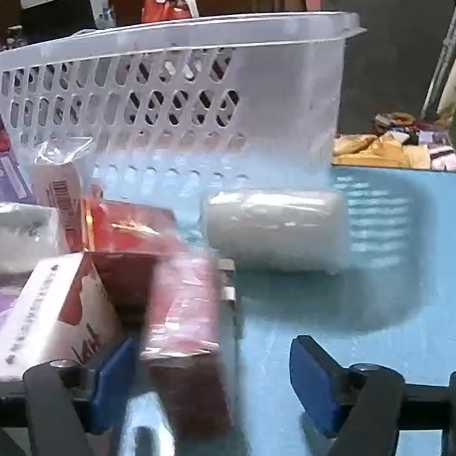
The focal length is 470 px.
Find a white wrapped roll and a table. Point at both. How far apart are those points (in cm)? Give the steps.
White wrapped roll: at (274, 223), depth ≈ 22.0 cm
Table: at (436, 292), depth ≈ 21.7 cm
Difference across the image ≈ 9.1 cm
Depth difference = 22.0 - 21.7 = 0.3 cm
Straight-line distance = √(difference across the image² + depth difference²) = √(9.1² + 0.3²) = 9.1 cm
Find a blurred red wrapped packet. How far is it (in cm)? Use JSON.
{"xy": [184, 317], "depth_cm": 13.4}
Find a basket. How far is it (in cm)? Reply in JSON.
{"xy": [169, 92], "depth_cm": 26.4}
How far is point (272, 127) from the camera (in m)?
0.259
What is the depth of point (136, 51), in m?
0.243
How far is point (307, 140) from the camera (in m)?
0.276
